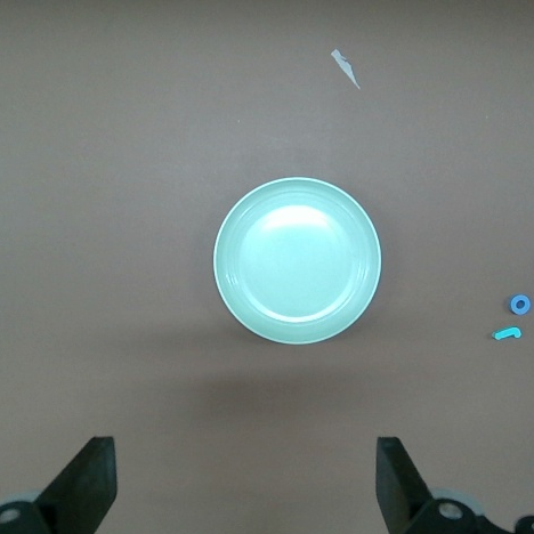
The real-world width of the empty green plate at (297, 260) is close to 19.8 cm.
